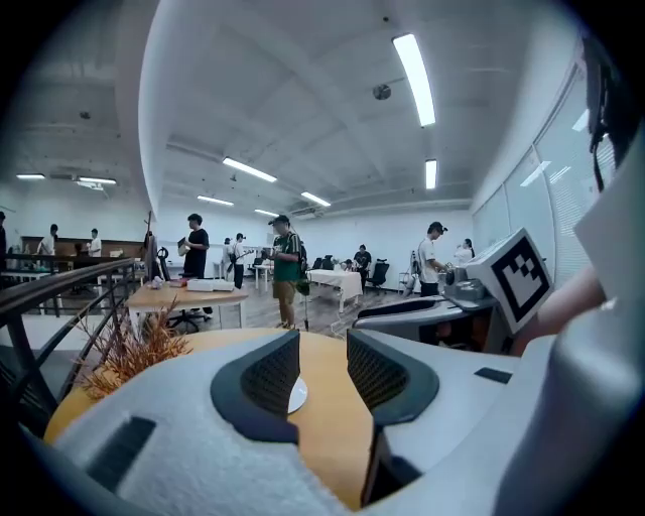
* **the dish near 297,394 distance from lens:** 1 foot
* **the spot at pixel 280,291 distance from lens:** 6 feet
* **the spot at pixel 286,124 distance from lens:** 8 feet
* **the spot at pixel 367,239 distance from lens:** 17 feet
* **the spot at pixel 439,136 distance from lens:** 7 feet
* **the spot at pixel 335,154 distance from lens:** 11 feet
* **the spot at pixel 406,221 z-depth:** 15 feet
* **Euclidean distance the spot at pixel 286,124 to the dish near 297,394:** 12 feet
